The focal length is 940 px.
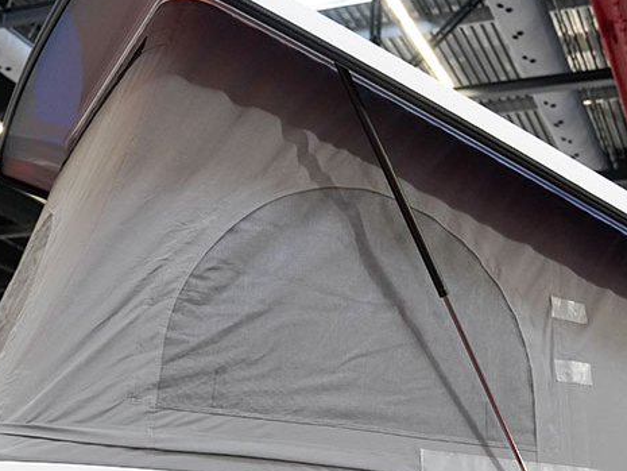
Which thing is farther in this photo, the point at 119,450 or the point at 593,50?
the point at 593,50

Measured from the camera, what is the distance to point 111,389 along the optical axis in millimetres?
1331

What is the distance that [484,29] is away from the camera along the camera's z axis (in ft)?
22.9

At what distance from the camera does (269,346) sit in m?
1.45

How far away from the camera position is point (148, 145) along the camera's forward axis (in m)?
1.49

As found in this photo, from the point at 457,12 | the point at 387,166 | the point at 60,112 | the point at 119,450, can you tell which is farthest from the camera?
the point at 457,12

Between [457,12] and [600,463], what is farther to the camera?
[457,12]

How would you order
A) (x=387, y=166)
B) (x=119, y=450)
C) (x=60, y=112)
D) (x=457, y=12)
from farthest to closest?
(x=457, y=12)
(x=60, y=112)
(x=387, y=166)
(x=119, y=450)

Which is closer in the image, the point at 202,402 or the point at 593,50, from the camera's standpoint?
the point at 202,402

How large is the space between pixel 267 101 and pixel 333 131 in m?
0.13

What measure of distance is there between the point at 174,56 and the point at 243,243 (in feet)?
1.10

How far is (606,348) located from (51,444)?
1041 mm

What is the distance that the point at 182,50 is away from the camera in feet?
5.12

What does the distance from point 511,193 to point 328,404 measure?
0.59 meters

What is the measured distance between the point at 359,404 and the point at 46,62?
3.06 feet

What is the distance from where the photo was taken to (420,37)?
19.9ft

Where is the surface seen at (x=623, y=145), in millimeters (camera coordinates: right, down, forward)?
(2914, -849, 8648)

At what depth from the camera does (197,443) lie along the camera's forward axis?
1.33m

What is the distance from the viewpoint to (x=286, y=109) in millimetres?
1604

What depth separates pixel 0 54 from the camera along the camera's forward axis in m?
6.53

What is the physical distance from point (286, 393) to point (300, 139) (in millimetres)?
435

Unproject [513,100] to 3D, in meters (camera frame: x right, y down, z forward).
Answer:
(1.71, -1.16, 7.95)

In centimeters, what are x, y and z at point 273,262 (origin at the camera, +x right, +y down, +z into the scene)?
(-6, 4, 150)
